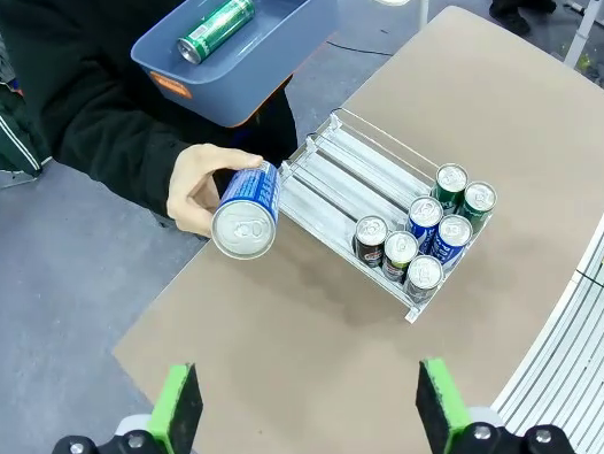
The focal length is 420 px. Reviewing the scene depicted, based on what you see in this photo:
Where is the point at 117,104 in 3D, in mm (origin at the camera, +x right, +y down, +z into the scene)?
(-280, -188, 567)

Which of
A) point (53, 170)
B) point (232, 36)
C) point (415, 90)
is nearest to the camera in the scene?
point (232, 36)

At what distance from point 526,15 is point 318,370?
8.473 feet

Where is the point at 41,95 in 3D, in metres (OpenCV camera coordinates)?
(-0.392, -0.199, 0.516)

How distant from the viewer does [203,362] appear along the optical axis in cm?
70.1

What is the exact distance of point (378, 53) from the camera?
2.11m

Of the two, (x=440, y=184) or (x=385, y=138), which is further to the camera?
(x=385, y=138)

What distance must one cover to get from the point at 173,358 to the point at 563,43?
2.64 meters

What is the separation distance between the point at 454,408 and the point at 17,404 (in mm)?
2228

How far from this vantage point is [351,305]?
0.70 meters

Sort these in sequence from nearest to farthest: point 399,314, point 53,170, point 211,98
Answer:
point 211,98 → point 399,314 → point 53,170

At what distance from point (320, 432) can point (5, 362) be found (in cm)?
191.9

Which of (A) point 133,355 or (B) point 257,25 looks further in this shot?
(A) point 133,355

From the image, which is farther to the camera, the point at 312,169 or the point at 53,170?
the point at 53,170

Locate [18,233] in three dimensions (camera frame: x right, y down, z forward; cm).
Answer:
(-160.8, 2.7, 196.5)

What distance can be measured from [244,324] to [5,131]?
5.769 feet

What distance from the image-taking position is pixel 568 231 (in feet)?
2.27

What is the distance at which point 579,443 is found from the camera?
640 mm

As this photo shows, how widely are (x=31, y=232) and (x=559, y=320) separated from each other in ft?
7.82

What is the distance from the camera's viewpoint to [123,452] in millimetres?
86

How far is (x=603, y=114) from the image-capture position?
77.8cm

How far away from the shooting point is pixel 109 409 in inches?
60.26

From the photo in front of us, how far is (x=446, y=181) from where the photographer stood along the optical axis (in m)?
0.62
